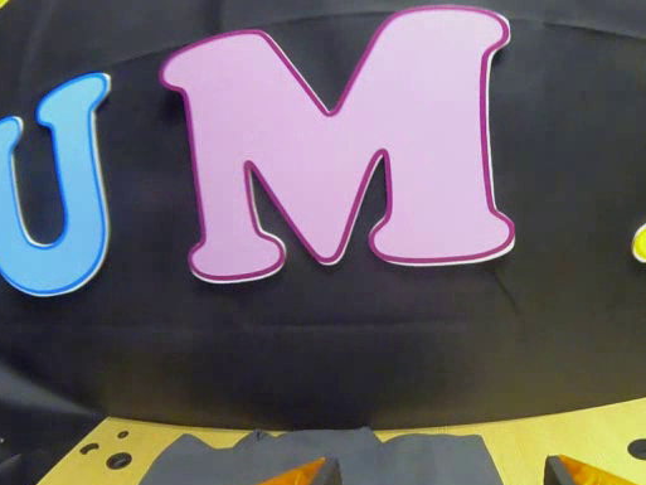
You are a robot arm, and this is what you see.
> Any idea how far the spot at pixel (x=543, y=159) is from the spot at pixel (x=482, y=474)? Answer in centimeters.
44.8 cm
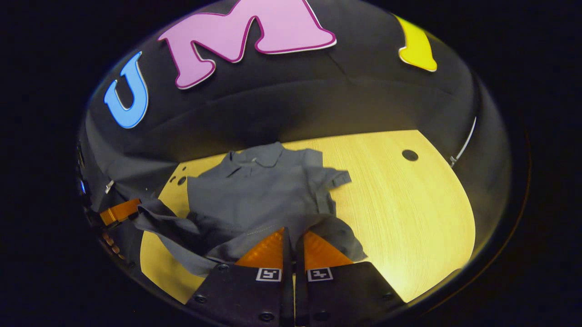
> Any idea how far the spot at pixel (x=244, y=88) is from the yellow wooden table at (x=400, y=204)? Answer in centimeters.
45.4 cm
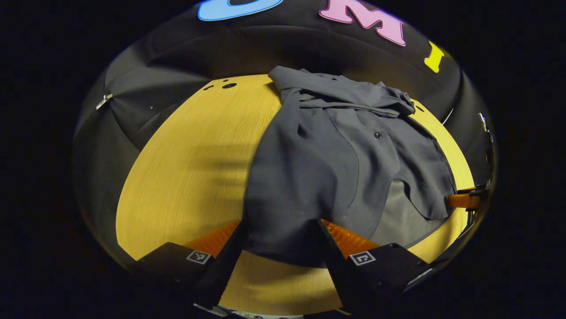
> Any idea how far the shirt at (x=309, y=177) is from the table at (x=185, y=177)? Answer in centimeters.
19.5 cm
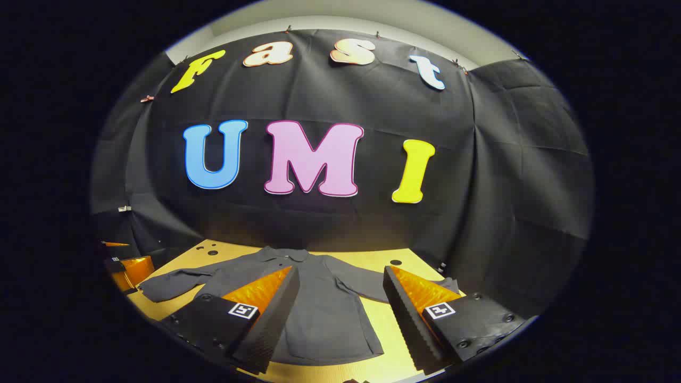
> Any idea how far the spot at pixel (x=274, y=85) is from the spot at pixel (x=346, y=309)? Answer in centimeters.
88.0 cm
